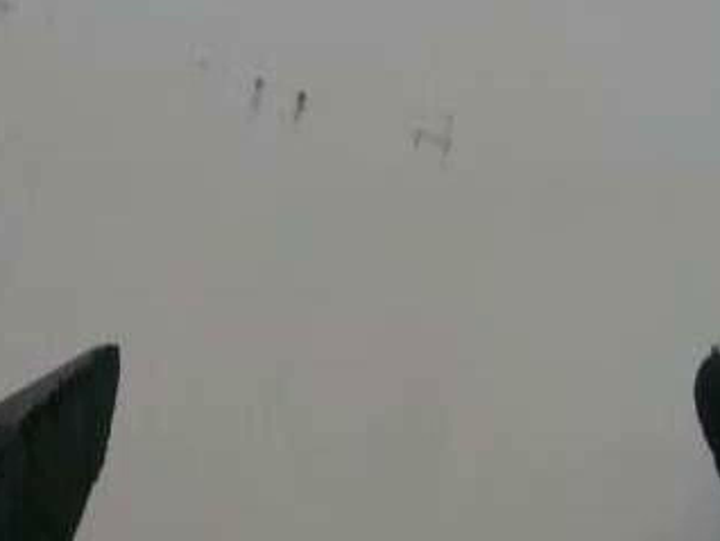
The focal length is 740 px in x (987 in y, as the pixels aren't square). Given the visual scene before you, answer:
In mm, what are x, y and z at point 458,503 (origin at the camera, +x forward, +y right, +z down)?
(498, 69, 122)

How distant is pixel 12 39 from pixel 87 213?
0.354 feet

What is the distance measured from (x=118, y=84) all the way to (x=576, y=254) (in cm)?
33.2

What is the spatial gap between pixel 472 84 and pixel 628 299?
0.506 feet

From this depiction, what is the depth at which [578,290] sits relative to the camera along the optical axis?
1.661 feet

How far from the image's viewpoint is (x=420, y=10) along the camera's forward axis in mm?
522

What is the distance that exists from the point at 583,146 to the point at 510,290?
3.52 inches

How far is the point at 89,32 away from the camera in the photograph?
1.728 ft

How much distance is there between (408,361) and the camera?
50.6 centimetres

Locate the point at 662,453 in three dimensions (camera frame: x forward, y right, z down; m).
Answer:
(0.496, 0.207, 0.095)

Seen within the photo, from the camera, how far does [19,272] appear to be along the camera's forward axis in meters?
0.52

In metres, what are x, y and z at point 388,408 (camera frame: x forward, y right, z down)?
(0.504, 0.020, 0.073)

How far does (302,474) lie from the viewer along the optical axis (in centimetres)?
50.2

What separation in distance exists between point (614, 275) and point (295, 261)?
0.22m

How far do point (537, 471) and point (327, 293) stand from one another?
0.566 feet

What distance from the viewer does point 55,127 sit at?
52.3cm

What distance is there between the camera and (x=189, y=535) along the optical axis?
501mm

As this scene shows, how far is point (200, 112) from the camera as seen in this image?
522 mm
